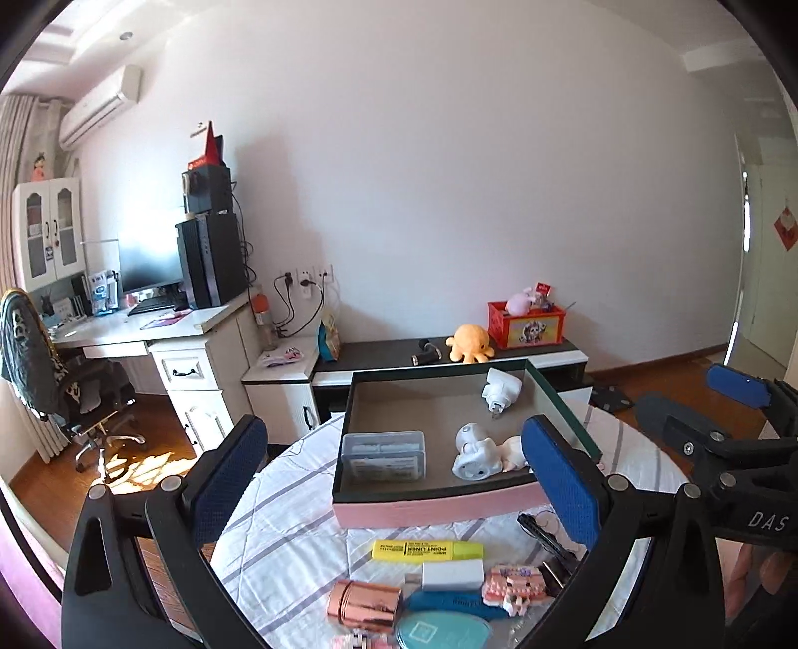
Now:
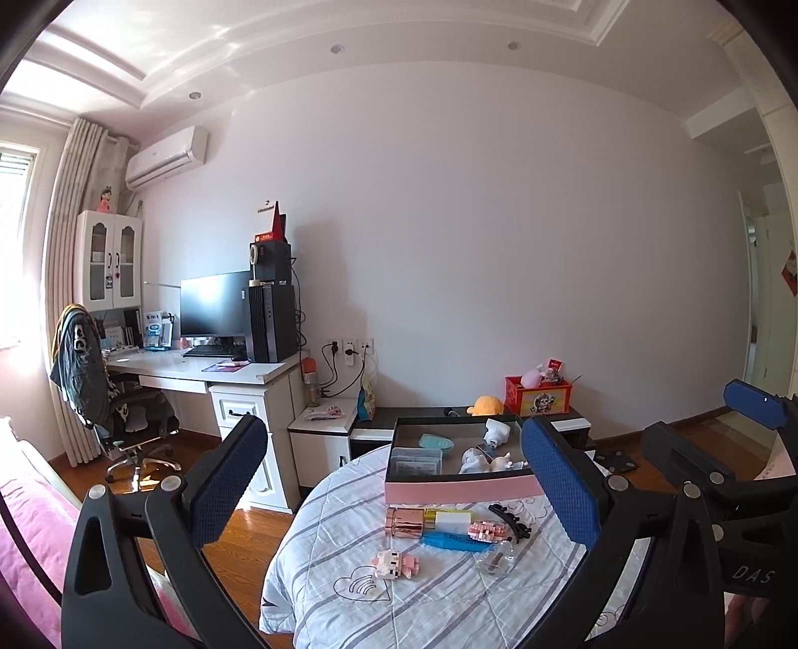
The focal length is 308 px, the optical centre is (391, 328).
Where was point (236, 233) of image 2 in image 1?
[172, 169]
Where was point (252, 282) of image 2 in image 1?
[186, 216]
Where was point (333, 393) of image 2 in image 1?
[292, 332]
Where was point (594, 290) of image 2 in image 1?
[585, 208]
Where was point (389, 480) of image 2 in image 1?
[341, 499]
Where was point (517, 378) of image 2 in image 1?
[502, 303]
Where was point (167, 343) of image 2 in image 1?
[114, 304]
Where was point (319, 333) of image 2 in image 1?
[270, 265]
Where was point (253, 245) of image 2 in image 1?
[185, 174]
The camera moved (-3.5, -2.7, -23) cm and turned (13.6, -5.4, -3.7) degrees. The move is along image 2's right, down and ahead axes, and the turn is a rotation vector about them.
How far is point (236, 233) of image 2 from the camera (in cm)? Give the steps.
In image 1: (172, 169)
Lens distortion: too large to triangulate
Depth ≈ 165.7 cm
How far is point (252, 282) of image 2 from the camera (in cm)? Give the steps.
In image 1: (186, 216)
Lens distortion: too large to triangulate
Depth ≈ 133.0 cm
